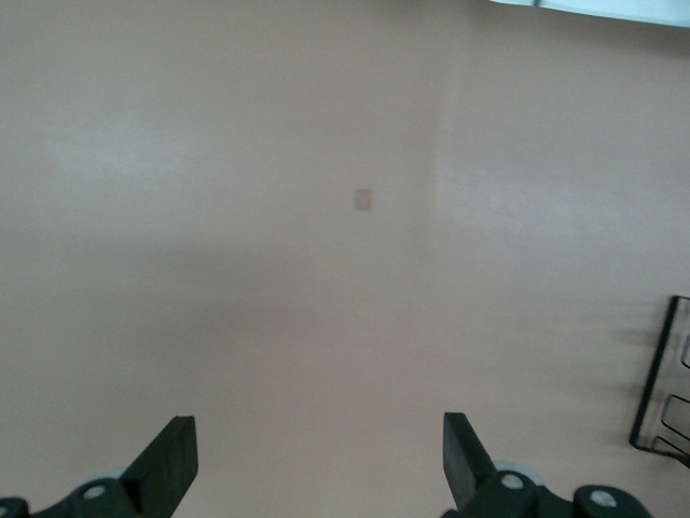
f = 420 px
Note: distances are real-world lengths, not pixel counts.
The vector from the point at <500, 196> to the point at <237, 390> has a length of 18.3 inches.
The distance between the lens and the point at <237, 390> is 24.1 inches.
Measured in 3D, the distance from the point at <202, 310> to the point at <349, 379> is 9.3 inches.
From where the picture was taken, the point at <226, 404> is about 24.2 inches away.
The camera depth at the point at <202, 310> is 23.7 inches.
